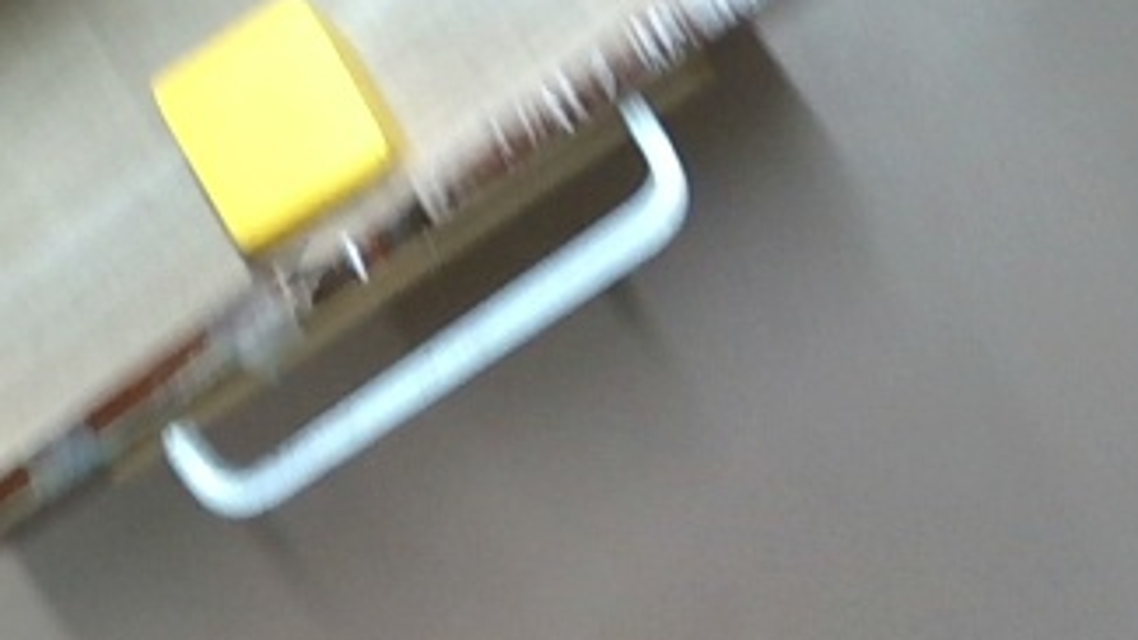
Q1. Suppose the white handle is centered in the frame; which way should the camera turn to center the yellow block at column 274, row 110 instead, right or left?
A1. Left

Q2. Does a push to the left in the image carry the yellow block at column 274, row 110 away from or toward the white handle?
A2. Away from

